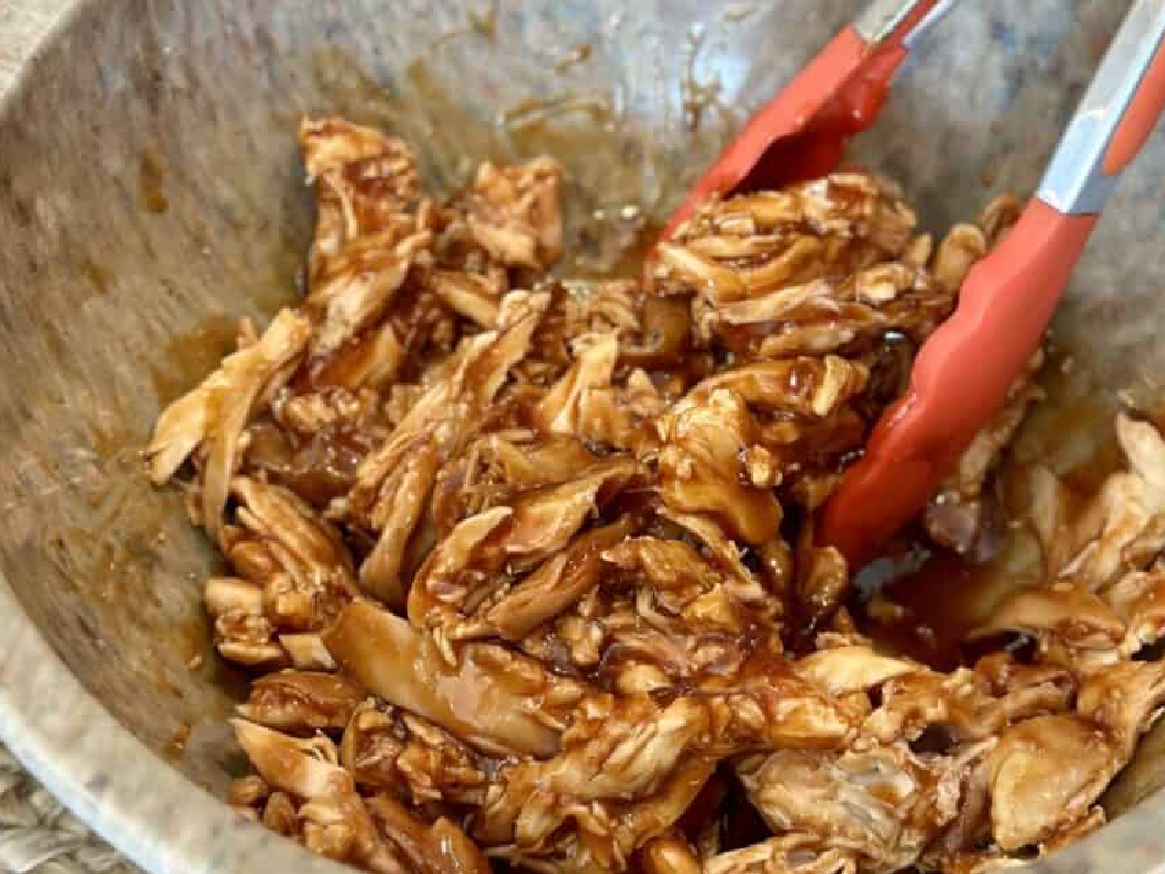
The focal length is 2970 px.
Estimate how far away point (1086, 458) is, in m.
0.613
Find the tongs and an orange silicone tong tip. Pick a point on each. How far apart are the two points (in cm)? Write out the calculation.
Tongs: pixel (1081, 153), depth ≈ 57.4 cm
Orange silicone tong tip: pixel (956, 381), depth ≈ 58.3 cm
Offset in the image plane ≈ 5.0 cm
Depth offset = 58.3 − 57.4 = 0.9 cm
Straight-line distance = √(offset in the image plane² + depth offset²) = √(5.0² + 0.9²) = 5.1 cm
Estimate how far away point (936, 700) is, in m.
0.531
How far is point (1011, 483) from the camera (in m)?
0.621
